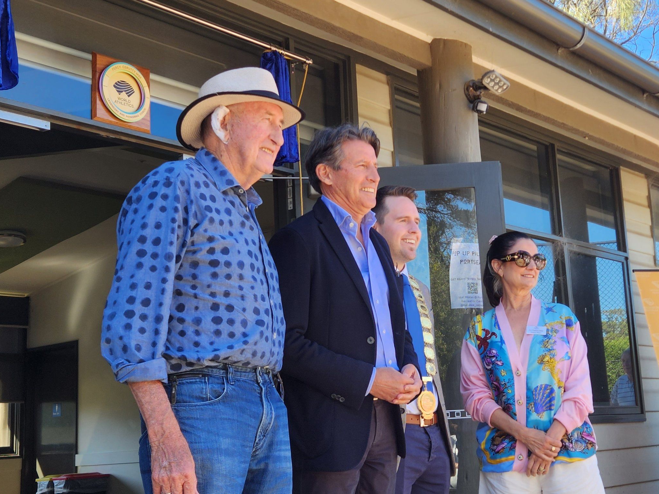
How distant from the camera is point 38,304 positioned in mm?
9923

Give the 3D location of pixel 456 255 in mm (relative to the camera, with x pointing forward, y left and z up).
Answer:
(4234, -746, -51)

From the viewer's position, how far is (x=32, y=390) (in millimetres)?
9759

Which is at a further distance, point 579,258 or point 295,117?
point 579,258

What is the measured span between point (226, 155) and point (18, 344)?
354 inches

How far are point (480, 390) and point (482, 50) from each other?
232 centimetres

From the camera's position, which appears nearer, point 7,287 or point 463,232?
point 463,232

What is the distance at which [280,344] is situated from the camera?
1.84 metres

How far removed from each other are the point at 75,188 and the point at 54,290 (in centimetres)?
378

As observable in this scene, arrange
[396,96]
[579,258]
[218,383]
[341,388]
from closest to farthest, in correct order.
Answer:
1. [218,383]
2. [341,388]
3. [396,96]
4. [579,258]

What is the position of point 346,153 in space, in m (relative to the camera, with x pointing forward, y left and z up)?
(2.57, -0.06, 0.33)

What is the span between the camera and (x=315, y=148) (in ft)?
8.69

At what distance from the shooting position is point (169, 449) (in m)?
1.50

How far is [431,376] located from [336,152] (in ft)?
3.19

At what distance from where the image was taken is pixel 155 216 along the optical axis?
1655 mm

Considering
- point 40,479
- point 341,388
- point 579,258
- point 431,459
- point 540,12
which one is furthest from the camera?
point 40,479

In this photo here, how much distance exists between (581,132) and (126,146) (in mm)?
3724

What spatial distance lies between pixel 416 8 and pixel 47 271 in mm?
6562

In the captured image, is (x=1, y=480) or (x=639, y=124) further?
(x=1, y=480)

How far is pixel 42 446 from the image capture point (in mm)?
9438

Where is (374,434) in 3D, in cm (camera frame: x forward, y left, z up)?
(219, -14, -57)

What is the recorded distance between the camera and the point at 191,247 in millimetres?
1700

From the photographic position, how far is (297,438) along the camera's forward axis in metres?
2.13
